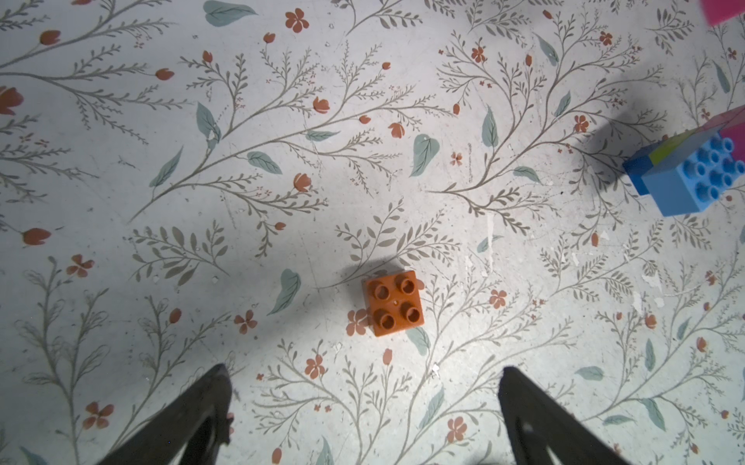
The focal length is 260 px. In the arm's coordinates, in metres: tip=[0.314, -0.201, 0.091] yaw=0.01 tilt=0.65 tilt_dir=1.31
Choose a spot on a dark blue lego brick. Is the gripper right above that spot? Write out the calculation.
Dark blue lego brick: pixel (637, 165)
Spot straight below the gripper: (349, 335)
Error right in the image ≈ 0.243 m
Error up in the image ≈ 0.123 m
Image right, in the arm's axes = (cos(yaw), sin(yaw)) = (cos(0.01), sin(0.01)) = (1.000, 0.010)
Image up, in the arm's axes = (-sin(yaw), cos(yaw)) = (-0.010, 1.000)
Move = error right * image right + error up * image up = 0.243 * (1.000, 0.010) + 0.123 * (-0.010, 1.000) = (0.242, 0.125) m
New position = tip + move = (0.314, -0.201) + (0.242, 0.125) = (0.556, -0.076) m
Distance to move = sqrt(0.242^2 + 0.125^2) = 0.272 m
Lined up (within 0.02 m)? 0.272 >= 0.02, so no
